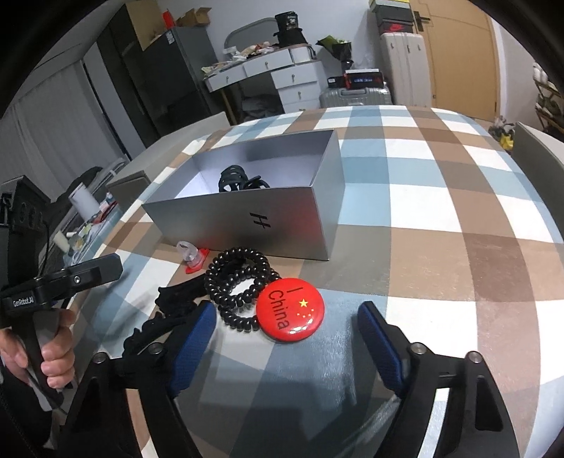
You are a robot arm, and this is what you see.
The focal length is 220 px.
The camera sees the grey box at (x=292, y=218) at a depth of 13.5 centimetres.
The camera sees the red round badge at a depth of 12.9 centimetres.
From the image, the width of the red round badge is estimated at 4.2 centimetres.
